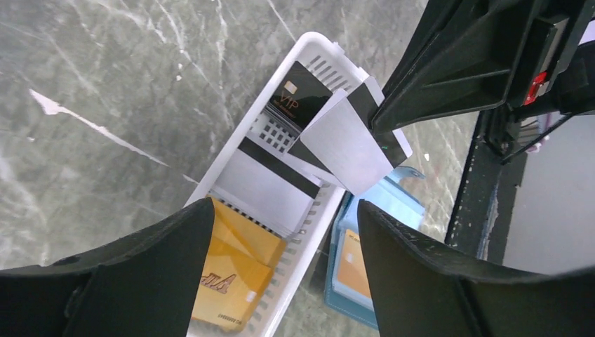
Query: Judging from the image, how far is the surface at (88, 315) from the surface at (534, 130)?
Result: 61.2 cm
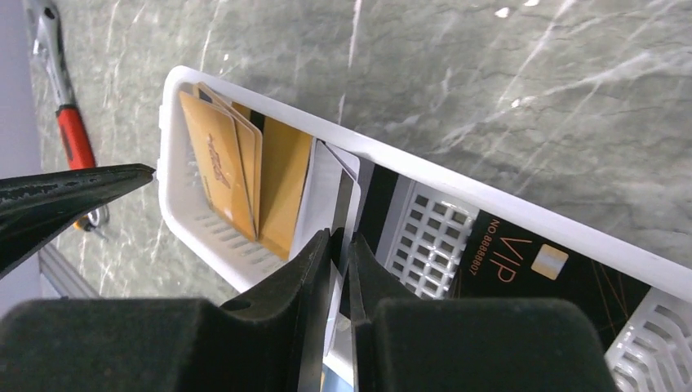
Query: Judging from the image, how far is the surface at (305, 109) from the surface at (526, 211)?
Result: 13.5 cm
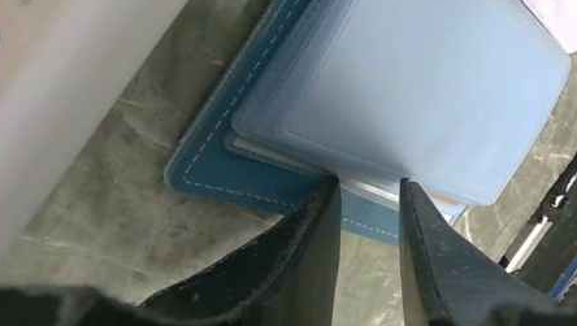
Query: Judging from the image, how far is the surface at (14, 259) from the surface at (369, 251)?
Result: 10.0 cm
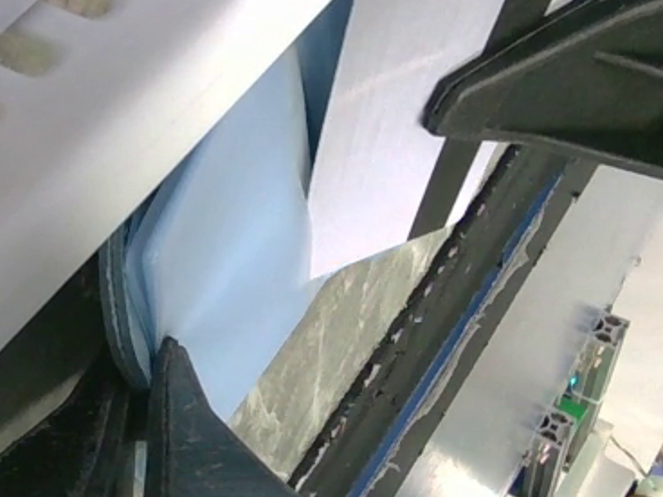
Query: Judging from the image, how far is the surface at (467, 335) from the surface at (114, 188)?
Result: 31.3 cm
